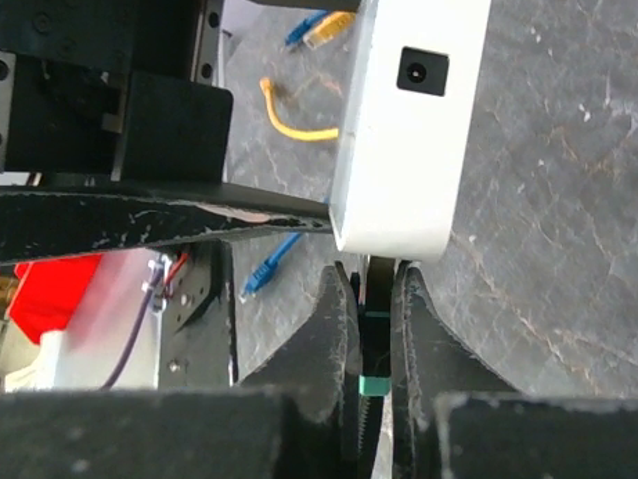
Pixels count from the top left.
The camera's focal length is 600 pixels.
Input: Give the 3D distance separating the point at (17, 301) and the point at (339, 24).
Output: 65.9 centimetres
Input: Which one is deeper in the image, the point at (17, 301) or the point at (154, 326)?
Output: the point at (17, 301)
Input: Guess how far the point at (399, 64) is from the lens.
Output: 11.7 centimetres
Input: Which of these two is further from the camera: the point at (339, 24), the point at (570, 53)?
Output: the point at (339, 24)
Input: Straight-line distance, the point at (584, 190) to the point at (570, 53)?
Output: 7.1 centimetres
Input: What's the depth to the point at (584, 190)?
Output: 22.9 centimetres
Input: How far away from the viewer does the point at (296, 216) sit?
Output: 20.1 centimetres
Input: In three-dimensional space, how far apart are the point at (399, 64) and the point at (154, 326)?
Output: 52.2 centimetres
